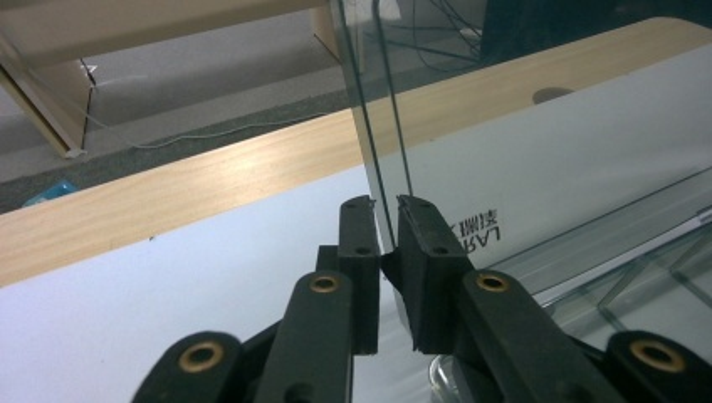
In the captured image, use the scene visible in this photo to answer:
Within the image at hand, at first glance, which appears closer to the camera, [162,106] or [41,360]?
[41,360]

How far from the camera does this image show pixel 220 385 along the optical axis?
5.0 cm

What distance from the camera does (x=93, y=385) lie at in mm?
163

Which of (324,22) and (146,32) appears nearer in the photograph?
(146,32)

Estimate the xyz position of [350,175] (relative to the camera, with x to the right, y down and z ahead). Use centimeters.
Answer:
(-0.4, -1.8, 25.1)

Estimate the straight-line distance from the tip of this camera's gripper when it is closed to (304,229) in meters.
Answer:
0.115

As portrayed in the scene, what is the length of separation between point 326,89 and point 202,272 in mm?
1512

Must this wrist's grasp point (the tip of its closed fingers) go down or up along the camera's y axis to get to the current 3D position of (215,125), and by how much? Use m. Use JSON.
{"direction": "up", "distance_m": 0.317}

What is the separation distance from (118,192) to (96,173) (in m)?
1.247

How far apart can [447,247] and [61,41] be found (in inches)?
59.90

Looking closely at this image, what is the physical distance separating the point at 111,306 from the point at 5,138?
1804 mm

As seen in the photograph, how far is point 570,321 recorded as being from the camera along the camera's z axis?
17.2 centimetres

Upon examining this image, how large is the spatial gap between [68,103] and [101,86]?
1.311ft

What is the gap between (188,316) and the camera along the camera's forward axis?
185 mm

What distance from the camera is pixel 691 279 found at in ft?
0.604

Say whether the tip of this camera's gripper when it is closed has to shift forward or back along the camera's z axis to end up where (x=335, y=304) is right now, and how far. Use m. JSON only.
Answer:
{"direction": "back", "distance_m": 0.049}

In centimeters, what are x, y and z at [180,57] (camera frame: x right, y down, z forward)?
(-91.9, -75.3, 189.5)

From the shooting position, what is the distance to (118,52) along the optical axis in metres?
1.961

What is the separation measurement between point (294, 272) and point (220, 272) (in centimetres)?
4.2

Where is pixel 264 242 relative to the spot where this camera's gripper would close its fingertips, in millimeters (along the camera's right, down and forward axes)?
(-64, 17, 102)

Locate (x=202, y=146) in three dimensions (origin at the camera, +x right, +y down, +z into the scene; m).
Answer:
(-0.581, -0.207, 1.373)

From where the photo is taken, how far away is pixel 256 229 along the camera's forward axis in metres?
0.223

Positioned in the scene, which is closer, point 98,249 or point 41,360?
point 41,360

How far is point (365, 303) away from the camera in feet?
0.257

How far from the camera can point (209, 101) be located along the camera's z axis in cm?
158.8

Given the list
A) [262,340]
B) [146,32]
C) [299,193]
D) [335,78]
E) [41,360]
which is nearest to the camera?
[262,340]

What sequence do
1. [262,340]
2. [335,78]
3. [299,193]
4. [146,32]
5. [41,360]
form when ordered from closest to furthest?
[262,340]
[41,360]
[299,193]
[146,32]
[335,78]
